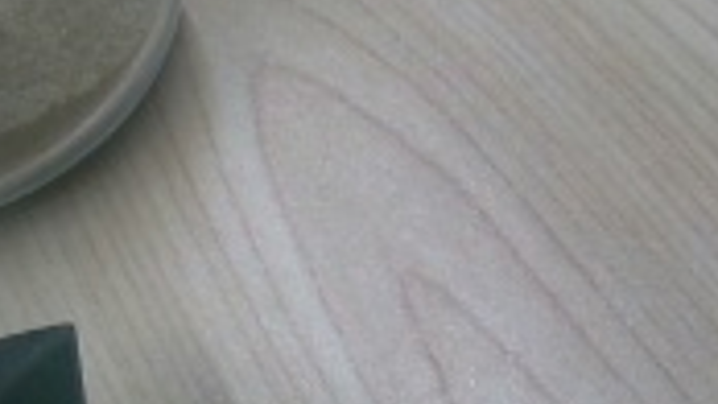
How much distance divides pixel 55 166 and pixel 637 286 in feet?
0.309

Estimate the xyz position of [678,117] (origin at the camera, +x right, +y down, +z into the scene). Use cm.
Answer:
(5.7, -1.5, 15.7)

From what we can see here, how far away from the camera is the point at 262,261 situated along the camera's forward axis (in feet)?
0.482

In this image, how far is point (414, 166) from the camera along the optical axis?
155 millimetres

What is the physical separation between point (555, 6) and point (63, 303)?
0.103 meters

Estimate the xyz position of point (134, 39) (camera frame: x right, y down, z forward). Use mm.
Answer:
(-36, -26, 152)

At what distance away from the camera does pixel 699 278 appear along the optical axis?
0.139 metres

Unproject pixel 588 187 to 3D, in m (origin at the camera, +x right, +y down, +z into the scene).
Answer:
(0.039, -0.002, 0.150)

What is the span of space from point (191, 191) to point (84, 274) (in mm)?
22

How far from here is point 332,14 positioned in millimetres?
175

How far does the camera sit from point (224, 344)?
0.139 m

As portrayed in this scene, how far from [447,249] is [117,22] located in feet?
0.207

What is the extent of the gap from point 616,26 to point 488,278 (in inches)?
2.35

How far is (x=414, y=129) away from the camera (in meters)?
0.159

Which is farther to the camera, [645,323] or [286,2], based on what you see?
[286,2]

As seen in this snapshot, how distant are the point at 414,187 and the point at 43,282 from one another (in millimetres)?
62

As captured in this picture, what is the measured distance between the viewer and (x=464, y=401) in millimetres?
131

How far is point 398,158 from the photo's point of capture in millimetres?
156

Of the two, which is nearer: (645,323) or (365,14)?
(645,323)

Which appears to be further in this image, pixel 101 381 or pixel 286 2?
pixel 286 2

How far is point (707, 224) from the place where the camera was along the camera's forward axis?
0.475ft
